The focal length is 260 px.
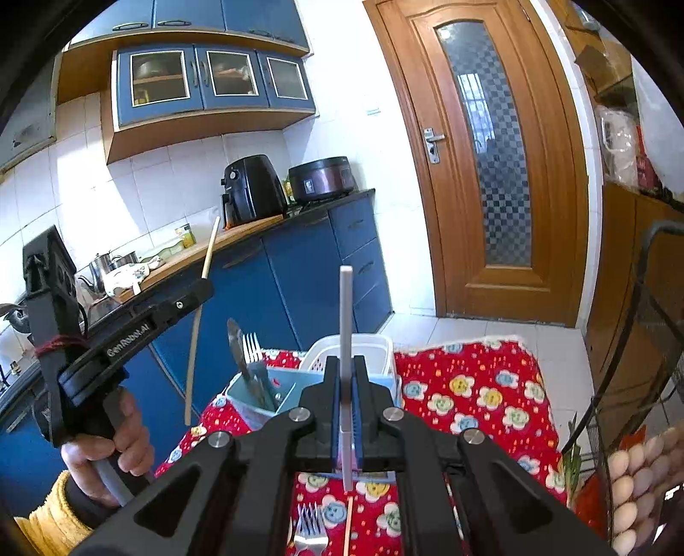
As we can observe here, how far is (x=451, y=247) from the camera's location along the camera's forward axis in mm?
1274

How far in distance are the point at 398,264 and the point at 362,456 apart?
149.4 centimetres

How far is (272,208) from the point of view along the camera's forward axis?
1.03 meters

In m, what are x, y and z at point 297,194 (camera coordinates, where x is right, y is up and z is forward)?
(-0.226, 0.513, 1.228)

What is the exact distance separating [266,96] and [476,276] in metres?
1.41

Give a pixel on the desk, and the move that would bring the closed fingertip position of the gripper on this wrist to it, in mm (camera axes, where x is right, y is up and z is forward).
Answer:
(470, 385), offset (192, -97, 219)

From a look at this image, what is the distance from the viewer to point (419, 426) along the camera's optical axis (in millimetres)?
72

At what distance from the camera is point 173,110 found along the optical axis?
62.0cm

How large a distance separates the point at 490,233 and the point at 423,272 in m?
0.45

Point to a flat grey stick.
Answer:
(345,324)

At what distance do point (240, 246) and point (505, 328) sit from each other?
1337 mm

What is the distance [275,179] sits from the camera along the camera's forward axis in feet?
3.37

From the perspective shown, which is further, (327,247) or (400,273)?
(400,273)

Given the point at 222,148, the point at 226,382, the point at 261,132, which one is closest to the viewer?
the point at 226,382

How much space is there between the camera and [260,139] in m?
1.30

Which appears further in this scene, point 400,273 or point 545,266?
point 400,273

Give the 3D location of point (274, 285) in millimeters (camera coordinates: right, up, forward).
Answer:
(-235, 40, 877)

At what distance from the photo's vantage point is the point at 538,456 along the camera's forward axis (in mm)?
206

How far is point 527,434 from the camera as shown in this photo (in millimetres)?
239

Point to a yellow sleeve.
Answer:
(46, 517)
